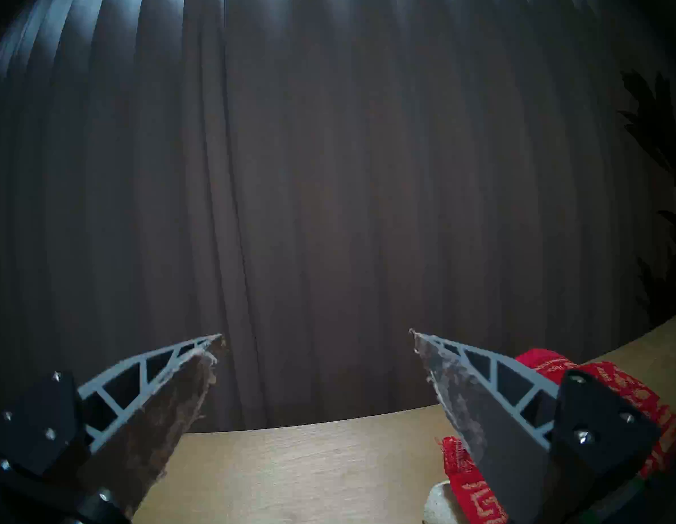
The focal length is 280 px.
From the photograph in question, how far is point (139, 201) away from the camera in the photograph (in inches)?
31.36

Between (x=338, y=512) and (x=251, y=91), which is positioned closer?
(x=338, y=512)

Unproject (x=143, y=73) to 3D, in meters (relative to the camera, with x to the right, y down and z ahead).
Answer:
(-0.652, -0.642, 0.776)

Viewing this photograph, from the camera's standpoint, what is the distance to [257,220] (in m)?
0.851

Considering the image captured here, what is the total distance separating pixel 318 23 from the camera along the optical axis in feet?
2.769

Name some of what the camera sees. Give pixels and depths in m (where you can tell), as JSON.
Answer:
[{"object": "cream towel", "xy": [436, 510]}, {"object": "red towel", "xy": [477, 494], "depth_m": 0.160}]

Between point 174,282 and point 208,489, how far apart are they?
710 millimetres

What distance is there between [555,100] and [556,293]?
0.725m

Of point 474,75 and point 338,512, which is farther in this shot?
point 474,75

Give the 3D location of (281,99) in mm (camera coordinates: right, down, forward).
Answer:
(-179, -525, 844)

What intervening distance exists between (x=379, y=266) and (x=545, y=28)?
4.054ft

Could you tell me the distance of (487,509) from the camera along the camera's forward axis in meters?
0.145

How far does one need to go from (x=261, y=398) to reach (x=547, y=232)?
3.725 ft

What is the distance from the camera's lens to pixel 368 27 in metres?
0.856

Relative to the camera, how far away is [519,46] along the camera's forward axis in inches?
34.51

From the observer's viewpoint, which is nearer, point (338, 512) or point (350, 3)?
point (338, 512)

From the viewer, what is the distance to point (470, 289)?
91.8 centimetres

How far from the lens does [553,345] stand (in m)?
0.948
